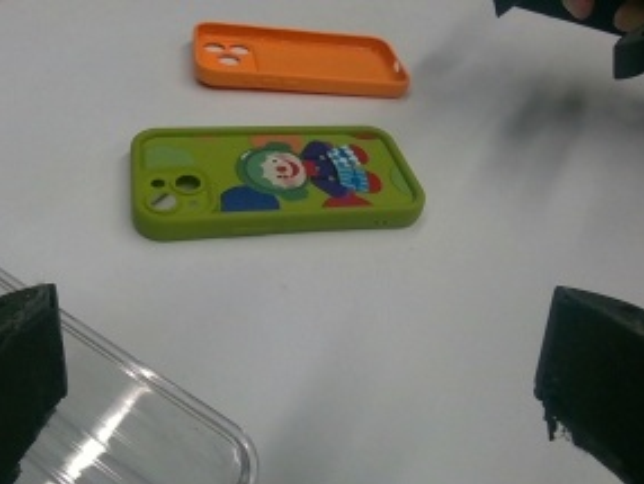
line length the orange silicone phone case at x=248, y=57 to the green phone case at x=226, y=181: 15 cm.
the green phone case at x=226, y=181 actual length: 15 cm.
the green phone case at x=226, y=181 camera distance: 25 cm.
